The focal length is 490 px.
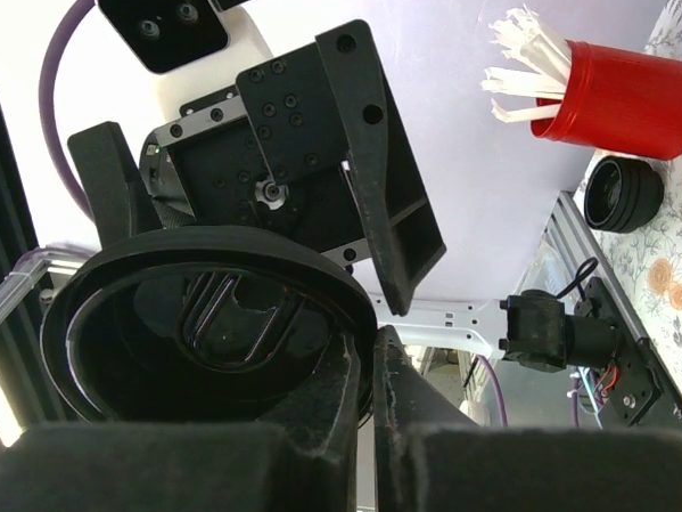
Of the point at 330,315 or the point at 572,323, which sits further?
the point at 572,323

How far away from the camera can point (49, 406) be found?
3131mm

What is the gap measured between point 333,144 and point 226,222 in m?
0.062

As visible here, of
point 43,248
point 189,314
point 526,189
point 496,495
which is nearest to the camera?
point 496,495

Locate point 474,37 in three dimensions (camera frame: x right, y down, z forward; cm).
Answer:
(18.4, -30.1, 67.3)

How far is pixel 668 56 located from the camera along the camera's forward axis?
564mm

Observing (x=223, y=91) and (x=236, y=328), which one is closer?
(x=236, y=328)

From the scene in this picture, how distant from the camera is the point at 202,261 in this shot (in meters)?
0.119

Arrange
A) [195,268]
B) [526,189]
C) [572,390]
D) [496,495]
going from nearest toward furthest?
[496,495] < [195,268] < [572,390] < [526,189]

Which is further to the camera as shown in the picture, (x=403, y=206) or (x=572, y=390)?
(x=572, y=390)

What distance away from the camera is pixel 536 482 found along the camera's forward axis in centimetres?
3.0

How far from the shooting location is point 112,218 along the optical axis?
20.2 cm

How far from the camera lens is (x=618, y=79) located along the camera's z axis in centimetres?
48.1

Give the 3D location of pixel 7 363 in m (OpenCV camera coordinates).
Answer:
(-1.808, 0.584, 2.751)

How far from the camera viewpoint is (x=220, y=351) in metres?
0.156

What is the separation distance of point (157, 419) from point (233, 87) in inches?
5.70

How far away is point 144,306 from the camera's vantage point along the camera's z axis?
0.147 metres

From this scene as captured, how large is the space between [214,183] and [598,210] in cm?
51.9

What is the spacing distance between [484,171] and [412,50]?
226 mm

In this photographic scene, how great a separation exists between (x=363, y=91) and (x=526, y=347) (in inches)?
17.25

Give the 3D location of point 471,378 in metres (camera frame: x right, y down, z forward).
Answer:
(0.309, 0.288, 1.138)

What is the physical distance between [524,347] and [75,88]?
29.33 inches

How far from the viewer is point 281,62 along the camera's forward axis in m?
0.209
